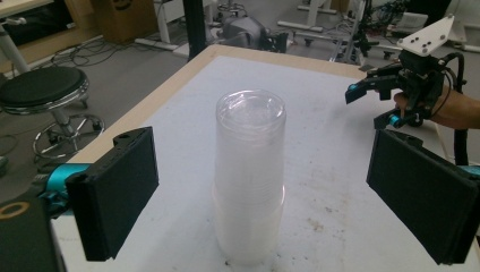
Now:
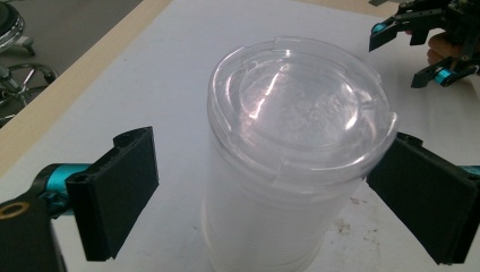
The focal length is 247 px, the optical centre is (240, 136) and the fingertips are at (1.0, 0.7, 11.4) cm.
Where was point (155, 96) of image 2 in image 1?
[186, 134]
